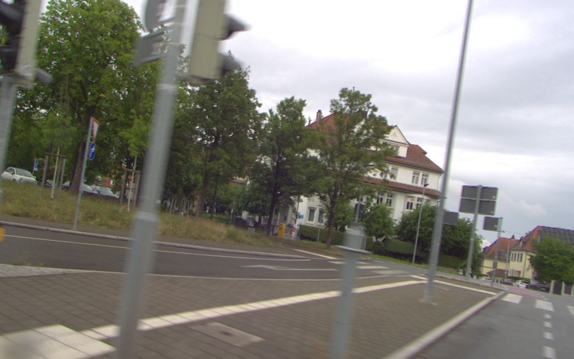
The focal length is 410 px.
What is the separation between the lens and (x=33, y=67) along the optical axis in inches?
157

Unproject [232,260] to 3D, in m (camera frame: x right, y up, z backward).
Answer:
(-1.73, -2.45, -12.86)

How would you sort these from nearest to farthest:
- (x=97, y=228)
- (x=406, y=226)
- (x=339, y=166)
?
(x=97, y=228)
(x=339, y=166)
(x=406, y=226)

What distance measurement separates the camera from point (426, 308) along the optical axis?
29.6ft

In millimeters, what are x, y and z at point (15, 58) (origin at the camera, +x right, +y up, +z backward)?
(-2327, 990, -3511)

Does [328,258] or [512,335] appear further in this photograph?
[328,258]

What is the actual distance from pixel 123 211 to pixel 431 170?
42772 millimetres

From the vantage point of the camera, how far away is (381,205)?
4662 centimetres

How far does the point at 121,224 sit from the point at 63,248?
6.51 meters

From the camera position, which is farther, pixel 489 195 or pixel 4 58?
pixel 489 195

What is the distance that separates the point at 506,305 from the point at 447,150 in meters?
5.71

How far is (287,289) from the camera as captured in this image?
822 centimetres

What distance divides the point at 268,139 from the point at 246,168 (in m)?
4.12

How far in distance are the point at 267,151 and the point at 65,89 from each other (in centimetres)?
1218

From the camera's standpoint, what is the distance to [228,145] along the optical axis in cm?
2002

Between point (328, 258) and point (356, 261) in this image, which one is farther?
point (328, 258)

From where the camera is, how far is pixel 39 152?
60.8 m

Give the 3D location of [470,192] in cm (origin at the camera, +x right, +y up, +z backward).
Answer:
(901, -63, -2091)

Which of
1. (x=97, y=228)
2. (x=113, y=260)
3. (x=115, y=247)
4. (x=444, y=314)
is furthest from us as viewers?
(x=97, y=228)

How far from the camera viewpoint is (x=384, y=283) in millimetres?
12319

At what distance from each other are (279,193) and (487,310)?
61.7 feet

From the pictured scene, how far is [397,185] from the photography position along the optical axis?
5139 centimetres

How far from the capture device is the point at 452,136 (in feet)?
34.3
